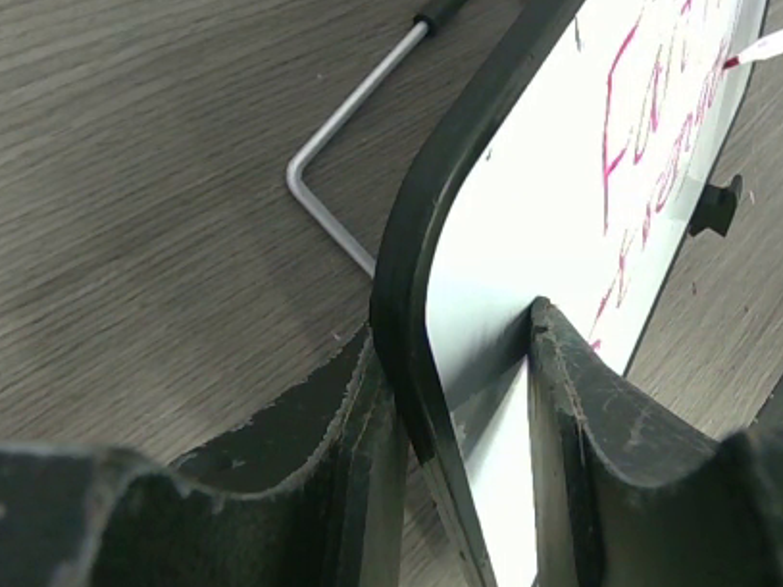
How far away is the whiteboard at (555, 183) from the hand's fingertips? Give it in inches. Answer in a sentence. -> The gap from the gripper tips to the whiteboard is around 1.3 in.
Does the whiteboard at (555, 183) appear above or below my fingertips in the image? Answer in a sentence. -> In the image, the whiteboard at (555, 183) is above the fingertips.
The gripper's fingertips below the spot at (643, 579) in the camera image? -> No.
